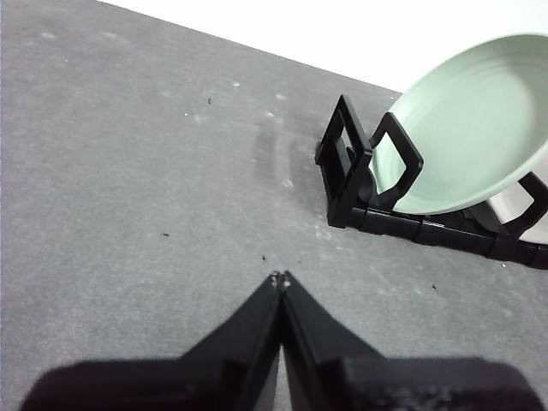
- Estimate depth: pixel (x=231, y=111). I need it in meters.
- The camera is 0.475 meters from pixel (x=231, y=111).
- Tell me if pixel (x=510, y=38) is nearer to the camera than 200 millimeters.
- No.
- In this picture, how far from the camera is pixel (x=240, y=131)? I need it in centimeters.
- Around 44.0 centimeters.
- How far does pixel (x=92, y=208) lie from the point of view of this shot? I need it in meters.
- Somewhere near 0.283 meters.
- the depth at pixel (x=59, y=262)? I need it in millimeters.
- Roughly 240 millimeters.
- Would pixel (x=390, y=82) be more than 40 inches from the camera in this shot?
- No.
